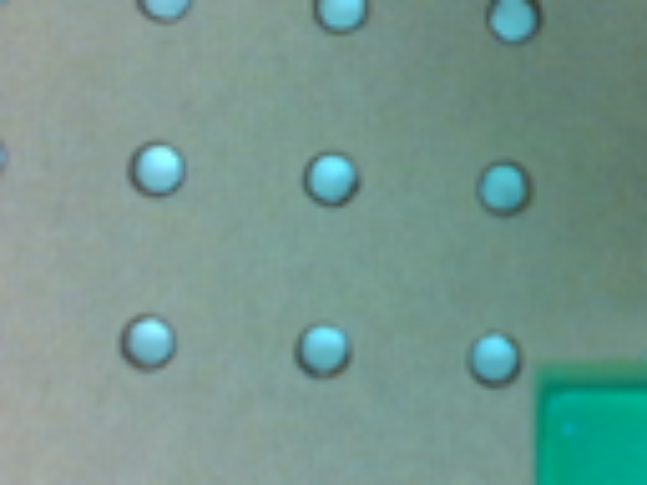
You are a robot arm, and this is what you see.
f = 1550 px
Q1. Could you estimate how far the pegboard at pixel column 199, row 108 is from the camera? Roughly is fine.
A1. Roughly 23 centimeters from the viewpoint.

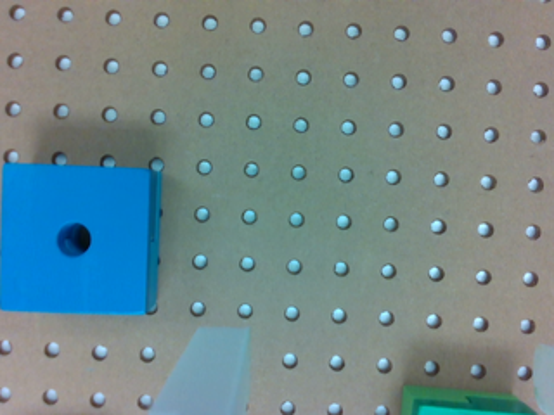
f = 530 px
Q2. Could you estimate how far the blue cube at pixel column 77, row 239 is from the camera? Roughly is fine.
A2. Roughly 27 centimeters from the viewpoint.

